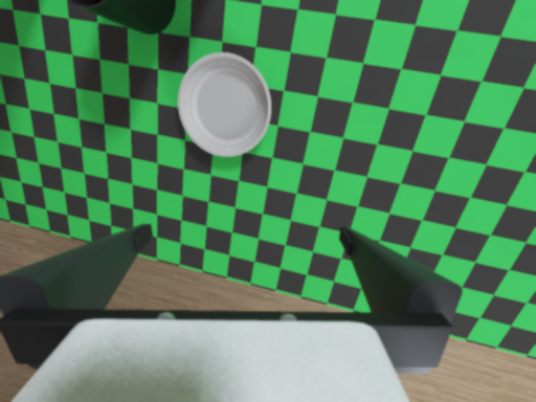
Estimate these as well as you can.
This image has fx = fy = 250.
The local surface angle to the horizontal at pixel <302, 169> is 0 degrees.
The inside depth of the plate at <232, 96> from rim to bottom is 14 millimeters.
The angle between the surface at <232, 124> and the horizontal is 0 degrees.
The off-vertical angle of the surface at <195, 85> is 60 degrees.
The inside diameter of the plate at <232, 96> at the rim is 129 millimeters.
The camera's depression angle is 68 degrees.
